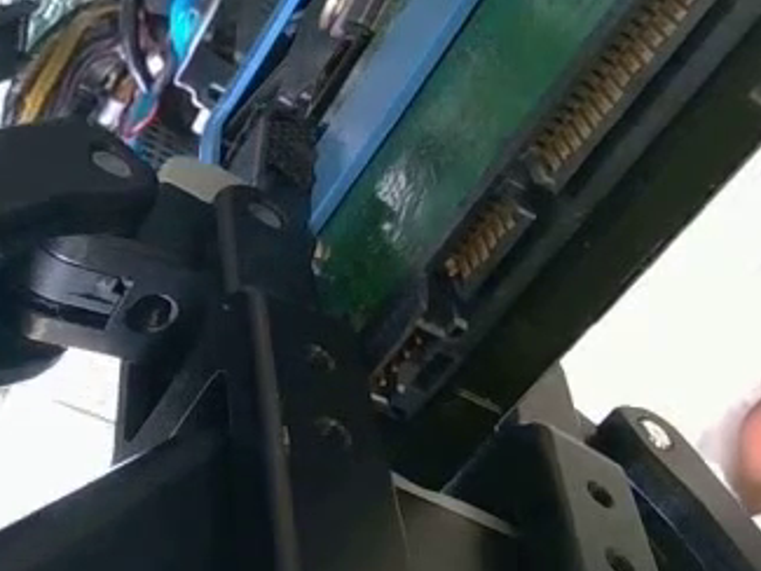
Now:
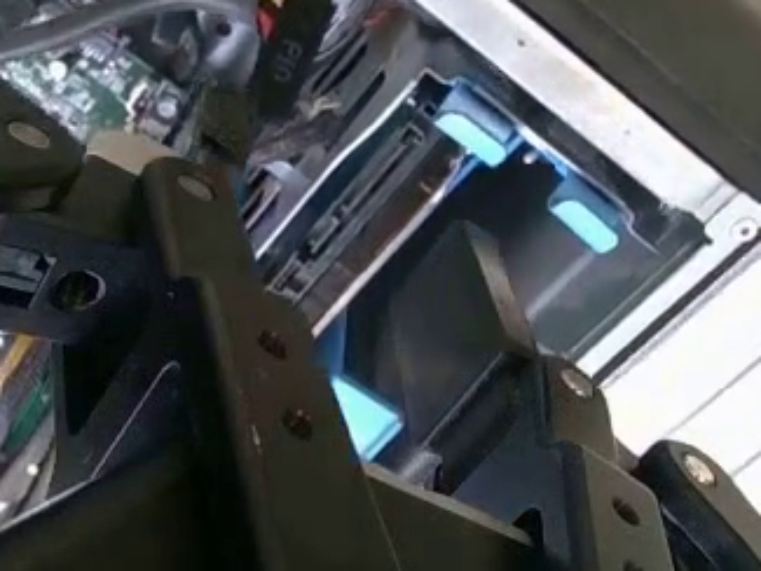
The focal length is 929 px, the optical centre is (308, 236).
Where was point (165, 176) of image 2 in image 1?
on the gripper
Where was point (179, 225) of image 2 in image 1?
on the gripper
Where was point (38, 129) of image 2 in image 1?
on the gripper
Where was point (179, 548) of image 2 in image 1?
on the gripper
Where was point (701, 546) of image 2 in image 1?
on the gripper
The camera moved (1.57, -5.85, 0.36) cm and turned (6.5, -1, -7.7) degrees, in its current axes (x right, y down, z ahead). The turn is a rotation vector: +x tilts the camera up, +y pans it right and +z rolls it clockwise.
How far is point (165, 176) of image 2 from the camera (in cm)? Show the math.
Match in image 1: it moves with the camera, so can't triangulate
Depth by eye ≈ 11.5 cm
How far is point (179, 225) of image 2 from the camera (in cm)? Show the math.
Match in image 1: it moves with the camera, so can't triangulate
Depth by eye ≈ 10.8 cm
